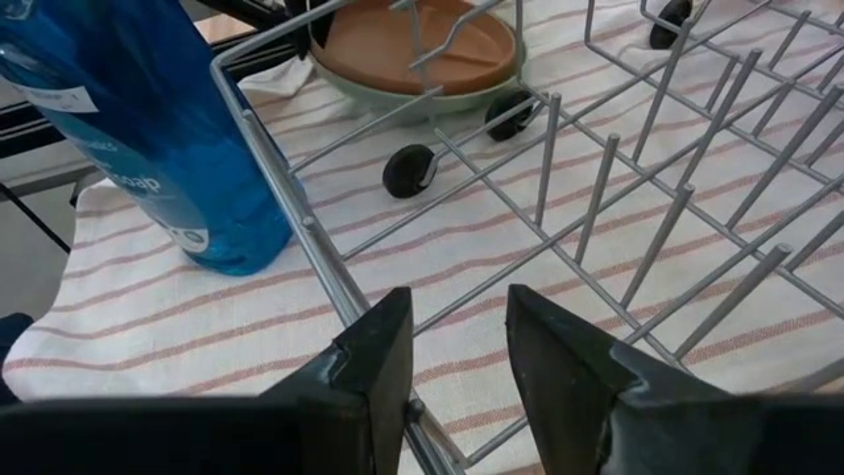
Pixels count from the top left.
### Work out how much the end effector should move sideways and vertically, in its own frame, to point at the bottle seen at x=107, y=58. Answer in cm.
15.9 cm left, 6.3 cm up

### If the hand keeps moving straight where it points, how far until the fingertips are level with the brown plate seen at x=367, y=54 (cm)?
approx. 28.3 cm

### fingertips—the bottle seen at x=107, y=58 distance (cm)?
approx. 20.7 cm

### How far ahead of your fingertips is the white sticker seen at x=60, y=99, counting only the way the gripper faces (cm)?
approx. 11.5 cm

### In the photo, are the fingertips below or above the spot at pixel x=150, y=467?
above

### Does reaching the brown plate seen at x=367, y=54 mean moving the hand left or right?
left

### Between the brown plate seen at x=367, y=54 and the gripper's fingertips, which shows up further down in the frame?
the gripper's fingertips

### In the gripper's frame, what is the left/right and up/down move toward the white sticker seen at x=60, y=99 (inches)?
7.3 in left, 1.8 in up

